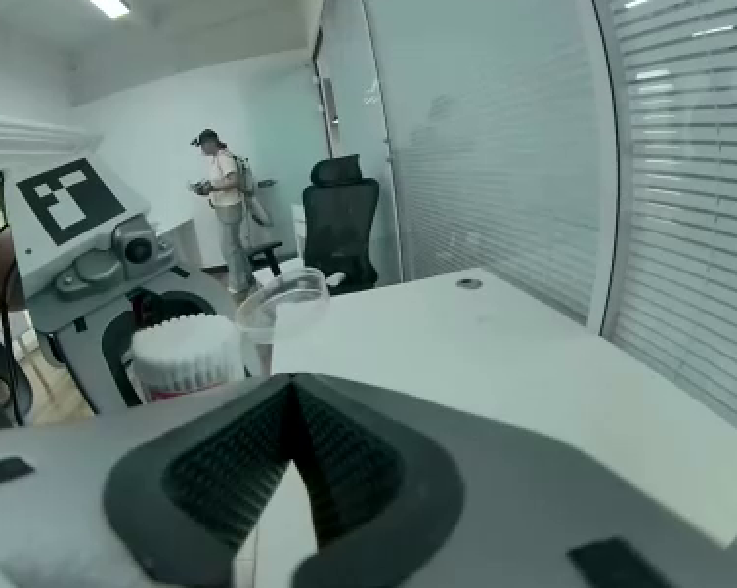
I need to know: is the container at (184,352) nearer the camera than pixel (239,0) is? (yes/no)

Yes.

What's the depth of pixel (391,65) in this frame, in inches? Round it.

Roughly 40 inches.

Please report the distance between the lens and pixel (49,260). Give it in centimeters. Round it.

Roughly 10 centimeters.

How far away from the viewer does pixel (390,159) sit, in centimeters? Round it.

Roughly 133 centimeters.

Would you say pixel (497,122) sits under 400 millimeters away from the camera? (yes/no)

No.

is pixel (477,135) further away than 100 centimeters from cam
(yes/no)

No.

